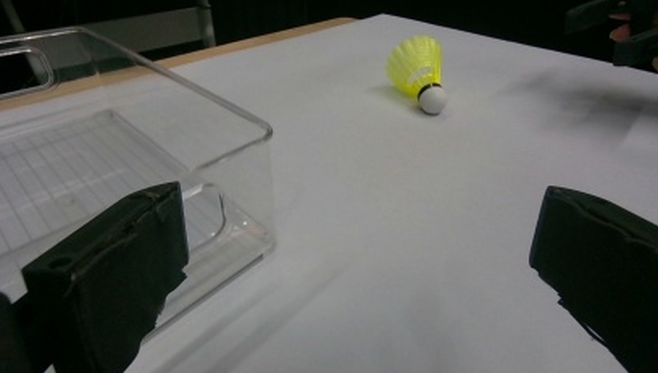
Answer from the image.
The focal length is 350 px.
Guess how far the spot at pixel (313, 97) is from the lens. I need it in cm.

The depth is 38 cm.

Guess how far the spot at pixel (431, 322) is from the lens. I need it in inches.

7 in from the camera.

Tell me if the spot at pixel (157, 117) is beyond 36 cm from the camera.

No.

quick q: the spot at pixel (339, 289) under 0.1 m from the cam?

No.

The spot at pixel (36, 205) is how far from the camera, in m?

Around 0.23 m.

